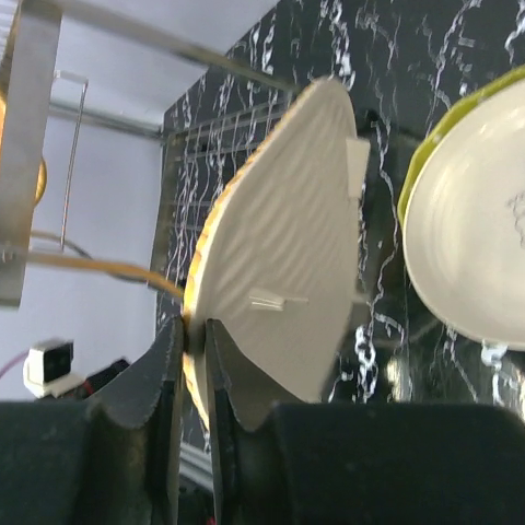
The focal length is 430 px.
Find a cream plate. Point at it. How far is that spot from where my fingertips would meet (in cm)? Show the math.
Where the fingertips would meet: at (195, 323), depth ≈ 14.9 cm
Cream plate: at (474, 234), depth ≈ 35.4 cm
Ahead = object depth − fingertip depth = 35.4 − 14.9 = 20.5 cm
Right of the fingertips ≈ 23.0 cm
Down from the fingertips ≈ -4.7 cm
Total distance = √(ahead² + right² + down²) = √(20.5² + 23.0² + (-4.7)²) = 31.2 cm
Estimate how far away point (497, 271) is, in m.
0.333
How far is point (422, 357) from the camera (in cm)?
40.1
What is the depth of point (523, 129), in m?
0.329
